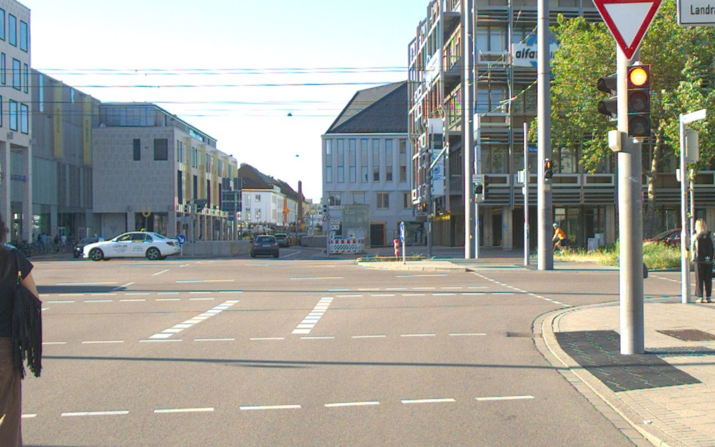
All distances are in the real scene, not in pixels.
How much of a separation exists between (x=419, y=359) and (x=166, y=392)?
322 centimetres

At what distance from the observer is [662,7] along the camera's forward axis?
11.0 meters

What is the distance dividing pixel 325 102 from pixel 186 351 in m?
23.5

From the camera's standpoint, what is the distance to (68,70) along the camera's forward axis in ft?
111

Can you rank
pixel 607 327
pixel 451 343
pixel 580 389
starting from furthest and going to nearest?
pixel 607 327 > pixel 451 343 > pixel 580 389

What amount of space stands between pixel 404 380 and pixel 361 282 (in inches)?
607

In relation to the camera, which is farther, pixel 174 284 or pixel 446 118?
pixel 446 118

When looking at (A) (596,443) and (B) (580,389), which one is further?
(B) (580,389)

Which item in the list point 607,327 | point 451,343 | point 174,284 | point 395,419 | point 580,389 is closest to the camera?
point 395,419

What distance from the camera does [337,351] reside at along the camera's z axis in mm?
11667

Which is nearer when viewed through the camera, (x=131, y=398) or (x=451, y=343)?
(x=131, y=398)

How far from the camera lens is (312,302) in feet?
62.3

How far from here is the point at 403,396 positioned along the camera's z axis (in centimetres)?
856

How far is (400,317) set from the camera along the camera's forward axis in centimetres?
1564

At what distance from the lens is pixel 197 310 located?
17.7 m

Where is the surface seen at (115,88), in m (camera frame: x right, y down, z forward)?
(-9.12, -4.90, 36.85)

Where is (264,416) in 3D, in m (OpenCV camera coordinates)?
(-0.75, 1.47, 7.70)

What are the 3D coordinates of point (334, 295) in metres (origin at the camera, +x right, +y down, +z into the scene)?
(-0.48, 1.46, 20.40)

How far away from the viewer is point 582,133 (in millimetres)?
65757

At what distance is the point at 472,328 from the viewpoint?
45.9 feet

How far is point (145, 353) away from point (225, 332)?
7.15ft

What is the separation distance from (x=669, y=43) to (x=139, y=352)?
53.5 metres

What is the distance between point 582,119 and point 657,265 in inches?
1189
